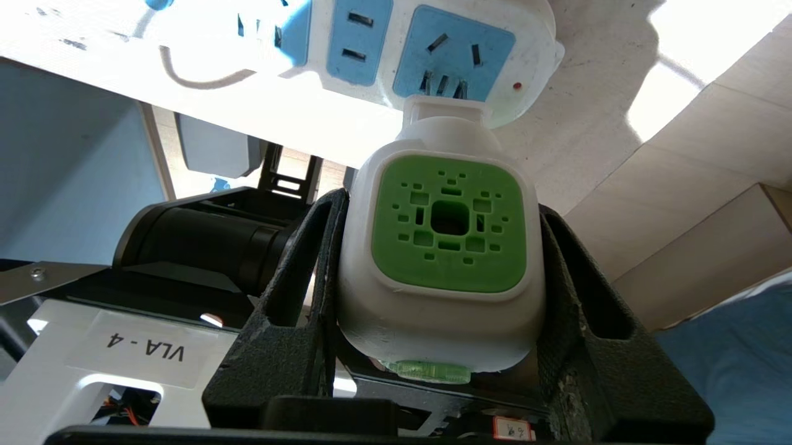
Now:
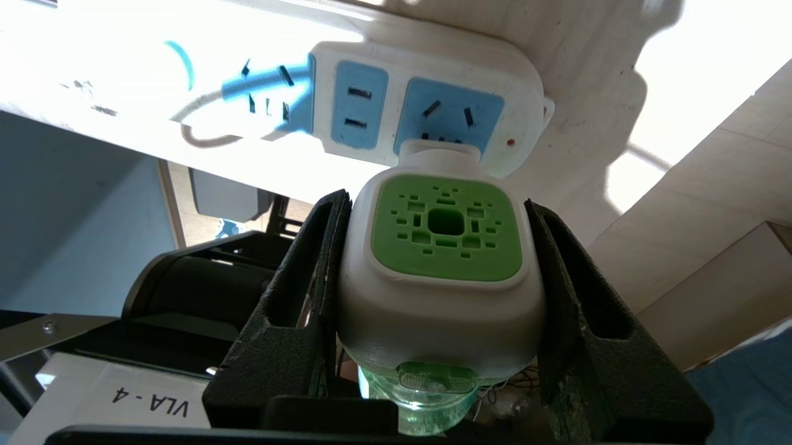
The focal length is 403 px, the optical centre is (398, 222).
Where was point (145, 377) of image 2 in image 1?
[139, 323]
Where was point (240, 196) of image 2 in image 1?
[230, 150]
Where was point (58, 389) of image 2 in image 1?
[51, 334]
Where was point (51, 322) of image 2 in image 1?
[40, 269]
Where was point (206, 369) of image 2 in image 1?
[201, 316]
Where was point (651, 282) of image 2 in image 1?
[641, 243]
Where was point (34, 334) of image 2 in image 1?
[23, 280]
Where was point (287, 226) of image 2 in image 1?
[279, 182]
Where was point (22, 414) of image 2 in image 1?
[15, 359]
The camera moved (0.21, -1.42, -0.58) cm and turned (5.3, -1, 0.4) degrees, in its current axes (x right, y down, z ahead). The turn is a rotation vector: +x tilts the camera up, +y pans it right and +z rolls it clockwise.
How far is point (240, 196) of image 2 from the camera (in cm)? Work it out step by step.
In image 1: (230, 150)
Lens distortion: small
Corrected for the turn = (230, 150) rotated by (-5.3, 1, -0.4) degrees = (240, 189)
Parallax in y = 189 - 196 = -7 px, too small to triangulate
Depth by eye ~ 95.6 cm
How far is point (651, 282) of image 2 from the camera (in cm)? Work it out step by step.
In image 1: (641, 243)
Lens distortion: small
Corrected for the turn = (641, 243) rotated by (-5.3, 1, -0.4) degrees = (653, 279)
Parallax in y = 279 - 282 = -3 px, too small to triangulate
Depth by eye ~ 137.7 cm
